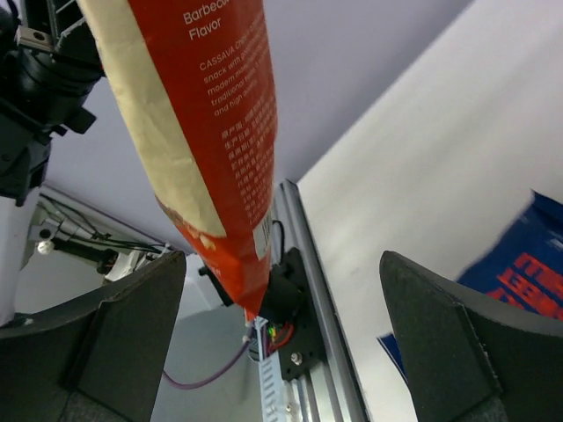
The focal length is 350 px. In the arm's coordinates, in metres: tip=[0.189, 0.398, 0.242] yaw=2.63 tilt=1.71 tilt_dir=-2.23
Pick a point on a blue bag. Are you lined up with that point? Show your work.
Blue bag: pixel (521, 272)
Spot straight below the gripper: (511, 409)
Offset right in the image ≈ 0.060 m
Offset up in the image ≈ 0.075 m
Image right, in the arm's axes = (cos(yaw), sin(yaw)) = (cos(2.63), sin(2.63)) = (-0.872, 0.490)
Image up, in the arm's axes = (-sin(yaw), cos(yaw)) = (-0.490, -0.872)
Move = offset right * image right + offset up * image up = 0.060 * (-0.872, 0.490) + 0.075 * (-0.490, -0.872) = (-0.089, -0.036) m
Target = tip + move = (0.189, 0.398) + (-0.089, -0.036) = (0.100, 0.362) m
Distance to move = sqrt((-0.089)^2 + (-0.036)^2) = 0.096 m
Lined up (within 0.02 m)? 0.096 >= 0.02, so no
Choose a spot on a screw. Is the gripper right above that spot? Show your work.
Screw: pixel (296, 356)
Spot straight below the gripper: (511, 409)
Offset right in the image ≈ -0.198 m
Offset up in the image ≈ 0.117 m
Image right, in the arm's axes = (cos(yaw), sin(yaw)) = (cos(2.63), sin(2.63)) = (-0.872, 0.490)
Image up, in the arm's axes = (-sin(yaw), cos(yaw)) = (-0.490, -0.872)
Move = offset right * image right + offset up * image up = -0.198 * (-0.872, 0.490) + 0.117 * (-0.490, -0.872) = (0.115, -0.199) m
Target = tip + move = (0.189, 0.398) + (0.115, -0.199) = (0.304, 0.199) m
Distance to move = sqrt(0.115^2 + (-0.199)^2) = 0.230 m
Lined up (within 0.02 m)? 0.230 >= 0.02, so no
